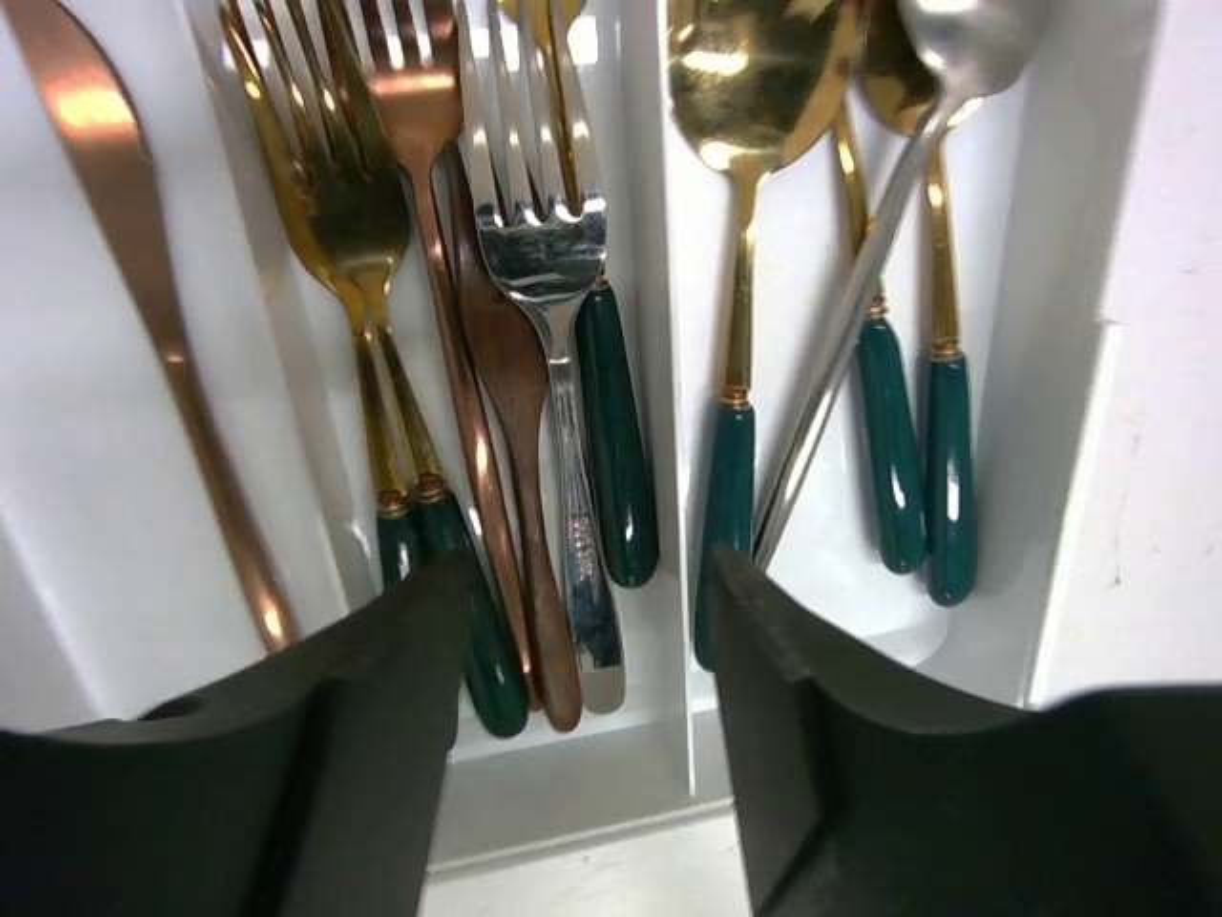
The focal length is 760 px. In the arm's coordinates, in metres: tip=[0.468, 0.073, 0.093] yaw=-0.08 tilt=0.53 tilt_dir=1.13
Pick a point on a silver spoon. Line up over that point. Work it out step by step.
Silver spoon: at (974, 42)
Spot straight below the gripper: (556, 471)
Gap right in the image ≈ 0.092 m
Gap up in the image ≈ 0.097 m
Image right, in the arm's axes = (cos(yaw), sin(yaw)) = (cos(-0.08), sin(-0.08)) = (0.997, -0.080)
Image up, in the arm's axes = (-sin(yaw), cos(yaw)) = (0.080, 0.997)
Move = gap right × image right + gap up × image up = 0.092 × (0.997, -0.080) + 0.097 × (0.080, 0.997) = (0.099, 0.089) m
New position = tip + move = (0.468, 0.073) + (0.099, 0.089) = (0.567, 0.162) m
Length of the move = √(0.099² + 0.089²) = 0.133 m
Lined up before moving (within 0.02 m)? 0.133 ≥ 0.02, so no
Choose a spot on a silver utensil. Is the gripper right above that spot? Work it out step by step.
Silver utensil: at (545, 247)
Spot straight below the gripper: (556, 471)
Gap right in the image ≈ -0.001 m
Gap up in the image ≈ 0.056 m
Image right, in the arm's axes = (cos(yaw), sin(yaw)) = (cos(-0.08), sin(-0.08)) = (0.997, -0.080)
Image up, in the arm's axes = (-sin(yaw), cos(yaw)) = (0.080, 0.997)
Move = gap right × image right + gap up × image up = -0.001 × (0.997, -0.080) + 0.056 × (0.080, 0.997) = (0.003, 0.056) m
New position = tip + move = (0.468, 0.073) + (0.003, 0.056) = (0.471, 0.129) m
Length of the move = √(0.003² + 0.056²) = 0.056 m
Lined up (within 0.02 m)? 0.056 ≥ 0.02, so no
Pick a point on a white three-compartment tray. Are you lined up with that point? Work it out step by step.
White three-compartment tray: at (121, 600)
Spot straight below the gripper: (556, 471)
Gap right in the image ≈ -0.111 m
Gap up in the image ≈ -0.028 m
Image right, in the arm's axes = (cos(yaw), sin(yaw)) = (cos(-0.08), sin(-0.08)) = (0.997, -0.080)
Image up, in the arm's axes = (-sin(yaw), cos(yaw)) = (0.080, 0.997)
Move = gap right × image right + gap up × image up = -0.111 × (0.997, -0.080) + (-0.028) × (0.080, 0.997) = (-0.113, -0.019) m
New position = tip + move = (0.468, 0.073) + (-0.113, -0.019) = (0.355, 0.054) m
Length of the move = √((-0.113)² + (-0.019)²) = 0.115 m
Lined up (within 0.02 m)? 0.115 ≥ 0.02, so no
